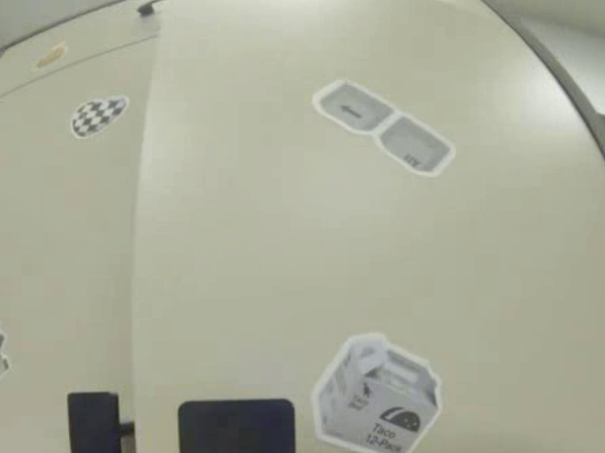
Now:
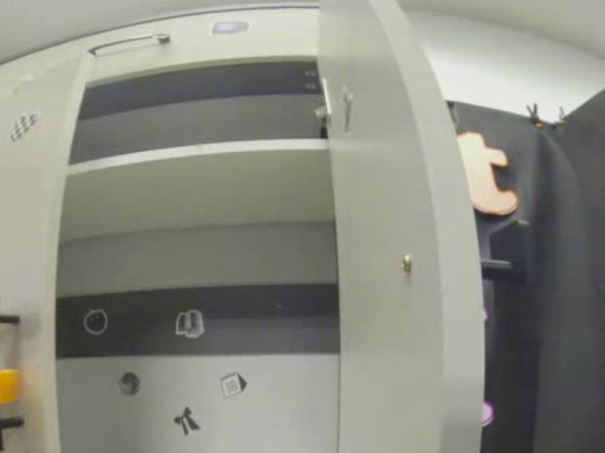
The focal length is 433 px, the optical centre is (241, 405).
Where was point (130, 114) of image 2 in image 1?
hidden
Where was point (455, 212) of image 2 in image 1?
moved
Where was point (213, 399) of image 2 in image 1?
out of view
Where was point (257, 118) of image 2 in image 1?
hidden
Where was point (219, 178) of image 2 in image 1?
hidden
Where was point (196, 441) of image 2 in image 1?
out of view
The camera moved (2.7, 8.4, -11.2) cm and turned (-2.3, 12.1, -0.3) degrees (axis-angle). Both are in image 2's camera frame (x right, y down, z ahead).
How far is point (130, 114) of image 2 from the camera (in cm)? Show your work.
Match in image 1: hidden, so can't triangulate
Depth by eye ~ 46.9 cm
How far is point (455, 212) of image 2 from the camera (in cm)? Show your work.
Match in image 1: it moved, so can't triangulate
Depth by eye ~ 11.5 cm
